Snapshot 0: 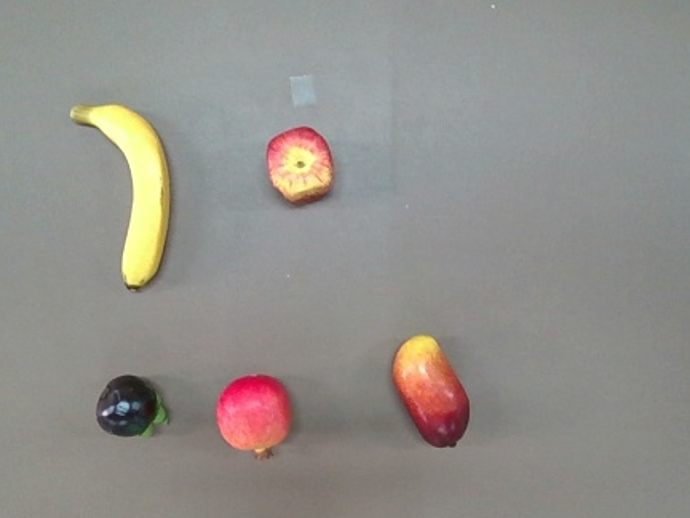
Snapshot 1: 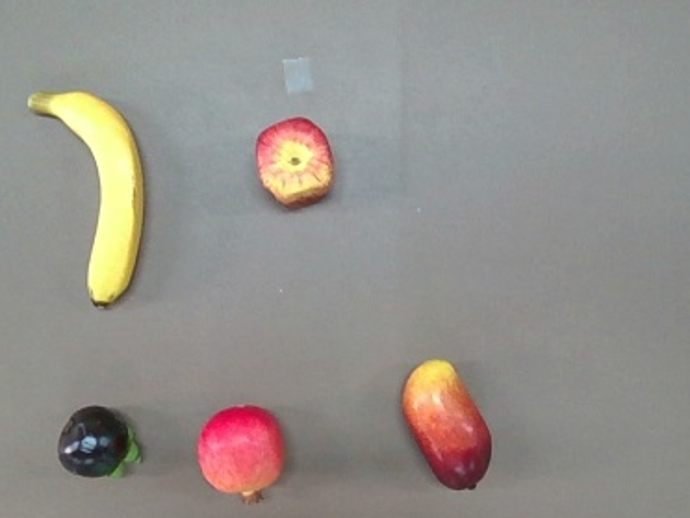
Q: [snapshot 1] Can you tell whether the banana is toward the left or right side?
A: left
